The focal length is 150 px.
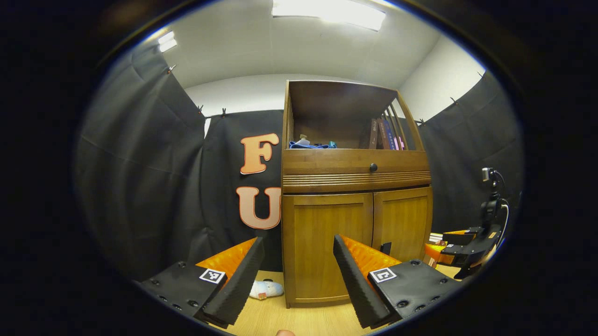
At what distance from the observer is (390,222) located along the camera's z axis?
1.258ft

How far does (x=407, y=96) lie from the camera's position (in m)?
1.702

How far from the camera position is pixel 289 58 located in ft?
5.467

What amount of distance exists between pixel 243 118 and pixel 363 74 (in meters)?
2.161

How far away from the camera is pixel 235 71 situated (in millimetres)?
1871

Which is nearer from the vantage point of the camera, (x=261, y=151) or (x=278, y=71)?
(x=261, y=151)

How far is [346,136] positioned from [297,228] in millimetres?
739

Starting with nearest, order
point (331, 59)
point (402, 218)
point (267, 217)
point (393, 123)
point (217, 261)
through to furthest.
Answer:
1. point (217, 261)
2. point (402, 218)
3. point (393, 123)
4. point (267, 217)
5. point (331, 59)

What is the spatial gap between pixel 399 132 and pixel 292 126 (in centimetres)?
59.8

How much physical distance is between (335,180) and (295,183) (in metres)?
0.115

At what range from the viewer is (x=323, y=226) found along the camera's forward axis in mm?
401

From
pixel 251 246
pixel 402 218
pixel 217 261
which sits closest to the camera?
pixel 217 261

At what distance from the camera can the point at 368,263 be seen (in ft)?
0.263

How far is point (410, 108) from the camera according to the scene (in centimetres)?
170.7

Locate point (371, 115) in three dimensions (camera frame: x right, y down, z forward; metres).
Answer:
(0.473, -0.401, 0.816)

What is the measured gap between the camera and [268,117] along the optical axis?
1143 mm

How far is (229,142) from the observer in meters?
1.037

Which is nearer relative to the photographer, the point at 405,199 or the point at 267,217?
the point at 405,199

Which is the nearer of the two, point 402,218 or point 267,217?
point 402,218

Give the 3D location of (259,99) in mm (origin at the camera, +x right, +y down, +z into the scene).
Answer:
(-549, -1158, 1894)

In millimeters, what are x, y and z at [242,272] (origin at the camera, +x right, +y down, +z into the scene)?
(-39, 81, 75)

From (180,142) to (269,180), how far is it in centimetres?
67.1

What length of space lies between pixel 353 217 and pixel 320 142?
619 millimetres
